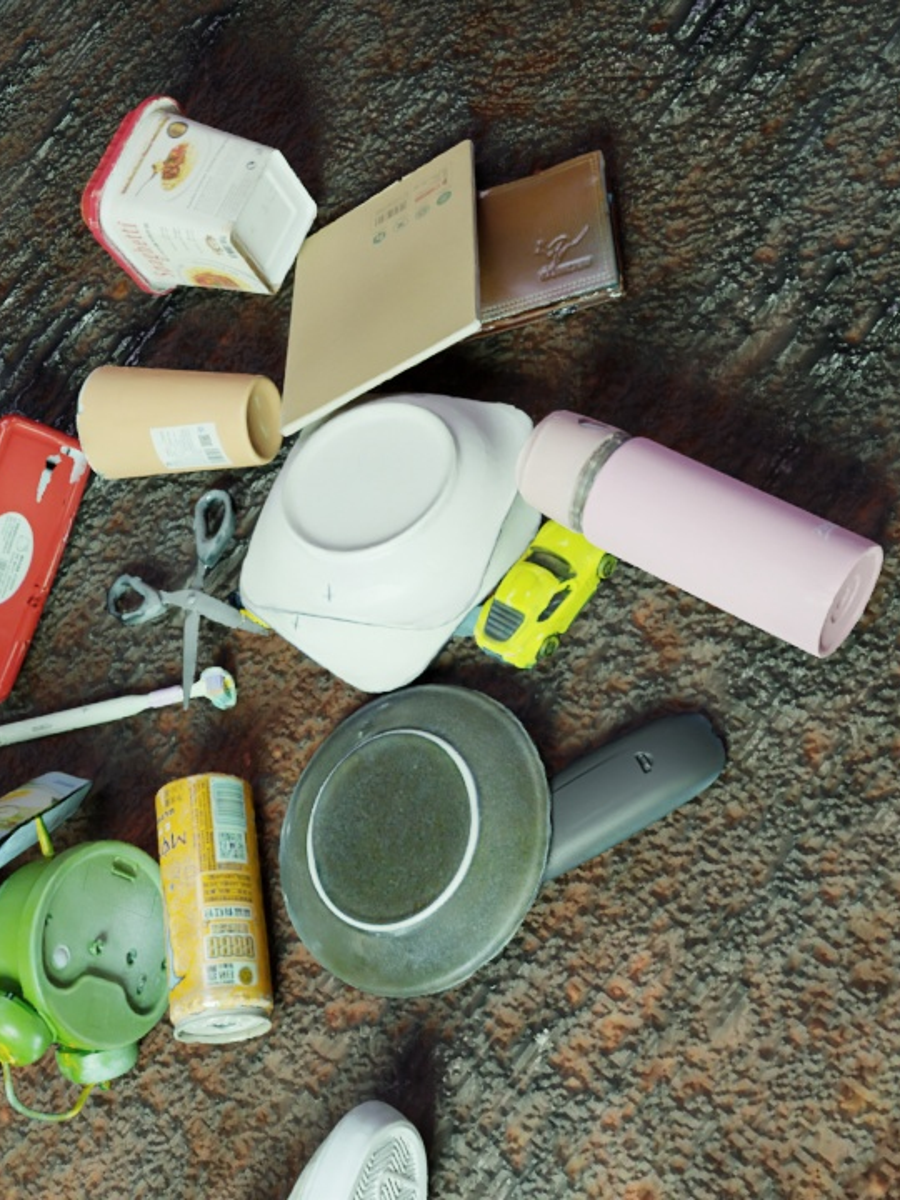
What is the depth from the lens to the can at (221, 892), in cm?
87.9
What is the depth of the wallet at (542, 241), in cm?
98.1
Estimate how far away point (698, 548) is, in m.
0.798
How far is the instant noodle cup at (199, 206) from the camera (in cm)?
107.2
